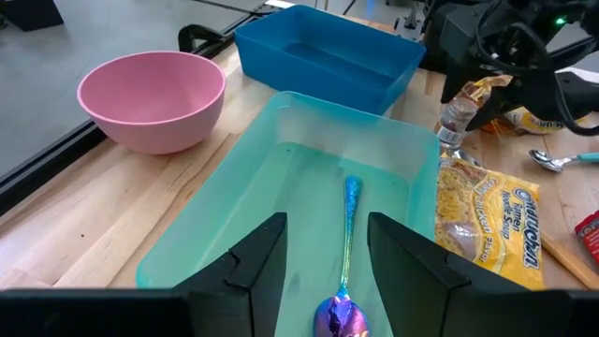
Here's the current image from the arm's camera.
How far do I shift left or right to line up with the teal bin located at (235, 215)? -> Left 0.078 metres
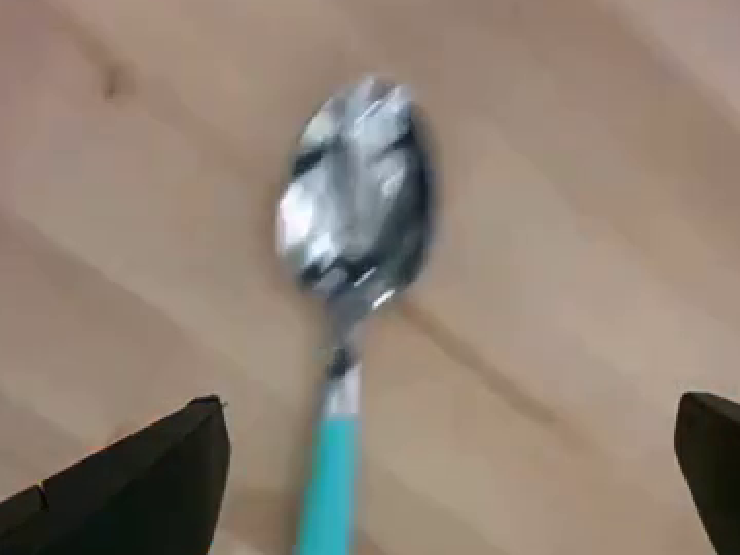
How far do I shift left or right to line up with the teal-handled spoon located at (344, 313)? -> Left 0.027 metres
